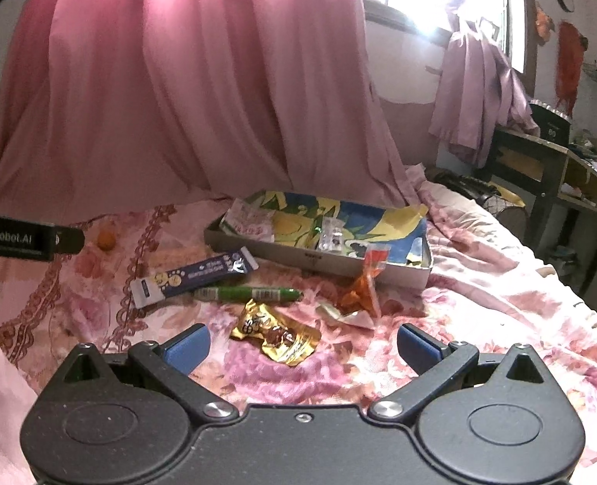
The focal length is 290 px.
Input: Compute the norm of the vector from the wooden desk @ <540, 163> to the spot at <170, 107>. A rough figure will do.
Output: 106 centimetres
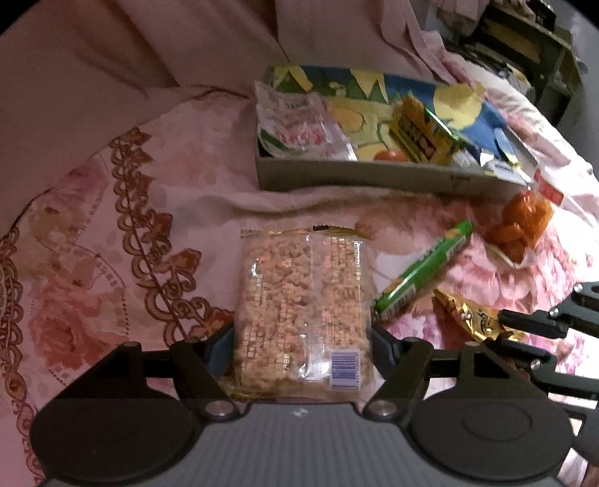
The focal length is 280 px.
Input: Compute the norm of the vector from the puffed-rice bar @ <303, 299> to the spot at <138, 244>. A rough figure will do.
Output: 14 centimetres
